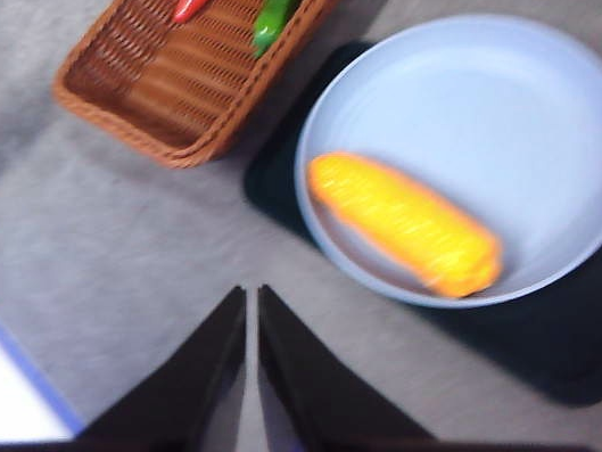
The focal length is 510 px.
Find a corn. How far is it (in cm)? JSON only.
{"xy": [403, 223], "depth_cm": 29.9}
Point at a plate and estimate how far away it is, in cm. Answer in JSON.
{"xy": [468, 88], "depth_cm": 36.2}
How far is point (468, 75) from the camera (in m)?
0.365
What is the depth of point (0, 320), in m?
0.432
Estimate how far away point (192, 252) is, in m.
0.395
